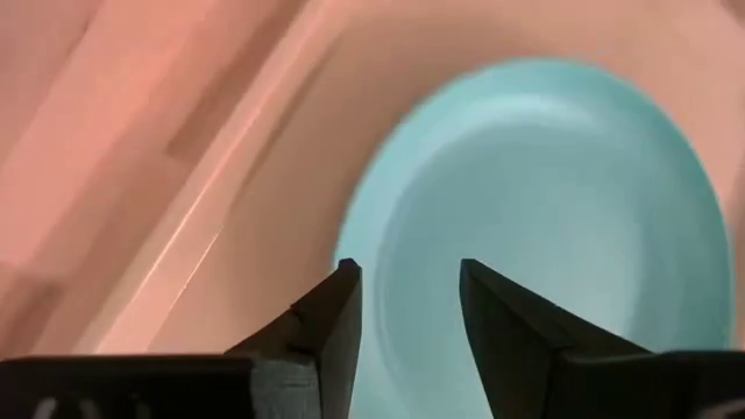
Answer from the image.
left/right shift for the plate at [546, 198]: 9 centimeters to the right
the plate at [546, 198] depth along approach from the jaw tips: 12 centimeters
